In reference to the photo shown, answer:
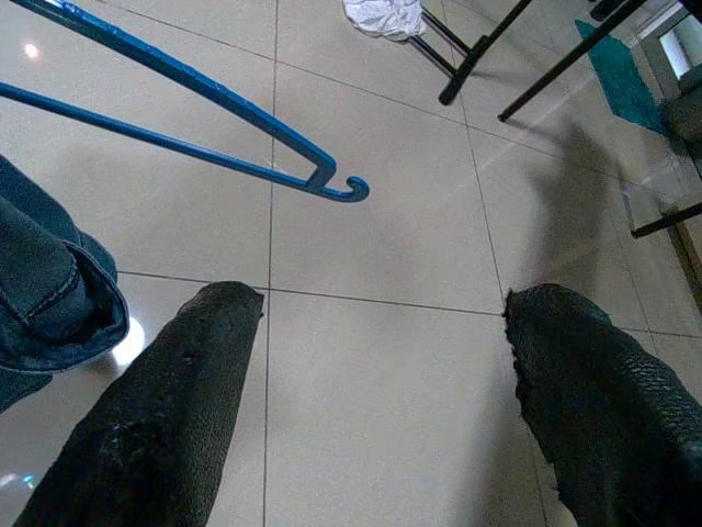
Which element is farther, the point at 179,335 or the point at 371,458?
the point at 371,458

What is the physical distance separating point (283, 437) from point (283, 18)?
892 millimetres

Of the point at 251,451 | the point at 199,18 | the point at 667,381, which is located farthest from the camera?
the point at 199,18

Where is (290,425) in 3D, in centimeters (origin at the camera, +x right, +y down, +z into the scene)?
(-9.5, 26.3, 69.7)

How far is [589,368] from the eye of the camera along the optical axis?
7.0 cm

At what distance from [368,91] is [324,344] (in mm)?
606

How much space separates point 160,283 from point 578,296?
0.695 meters

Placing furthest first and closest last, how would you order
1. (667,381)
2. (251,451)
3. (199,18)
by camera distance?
1. (199,18)
2. (251,451)
3. (667,381)

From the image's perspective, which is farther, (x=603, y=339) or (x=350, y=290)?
(x=350, y=290)

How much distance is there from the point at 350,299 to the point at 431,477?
33.8 centimetres

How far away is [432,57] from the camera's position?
3.868 ft

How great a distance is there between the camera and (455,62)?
4.009ft

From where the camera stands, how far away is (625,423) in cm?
6.0

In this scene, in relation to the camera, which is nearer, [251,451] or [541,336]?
[541,336]

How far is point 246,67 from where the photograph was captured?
91.5 cm

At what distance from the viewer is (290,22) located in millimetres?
1016

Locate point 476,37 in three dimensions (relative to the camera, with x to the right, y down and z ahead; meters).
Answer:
(0.375, -0.656, 1.312)

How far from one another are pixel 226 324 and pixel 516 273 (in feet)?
3.345

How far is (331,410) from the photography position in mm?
733

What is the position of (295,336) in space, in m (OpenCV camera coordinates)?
(-0.094, 0.133, 0.757)

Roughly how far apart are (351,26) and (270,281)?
710mm

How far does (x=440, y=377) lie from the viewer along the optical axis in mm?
840

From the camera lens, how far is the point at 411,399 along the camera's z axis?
0.800 m
